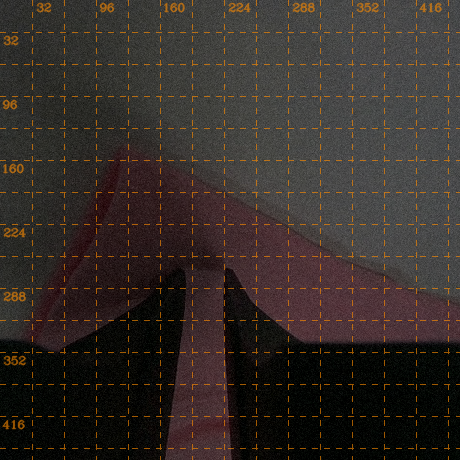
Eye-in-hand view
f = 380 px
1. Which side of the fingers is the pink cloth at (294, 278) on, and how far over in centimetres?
Right 4.5 cm.
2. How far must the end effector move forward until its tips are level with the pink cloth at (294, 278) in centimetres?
About 2.2 cm.
